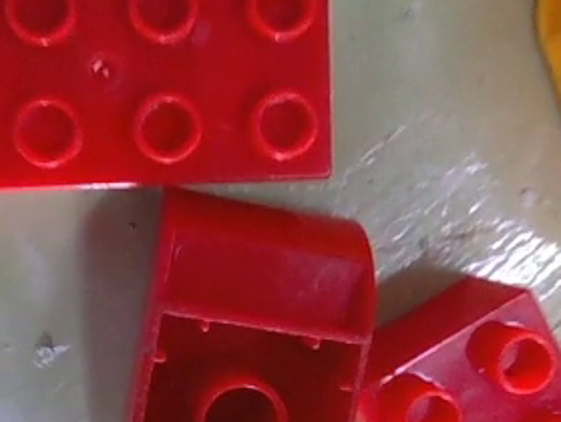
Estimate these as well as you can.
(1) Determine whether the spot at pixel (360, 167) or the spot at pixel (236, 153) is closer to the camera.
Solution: the spot at pixel (236, 153)
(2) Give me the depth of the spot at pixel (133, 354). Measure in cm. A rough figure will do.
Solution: approximately 13 centimetres
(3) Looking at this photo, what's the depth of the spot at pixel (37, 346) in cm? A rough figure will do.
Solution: approximately 13 centimetres
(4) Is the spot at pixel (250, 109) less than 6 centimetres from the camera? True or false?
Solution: false
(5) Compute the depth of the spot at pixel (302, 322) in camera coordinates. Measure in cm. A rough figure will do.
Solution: approximately 11 centimetres
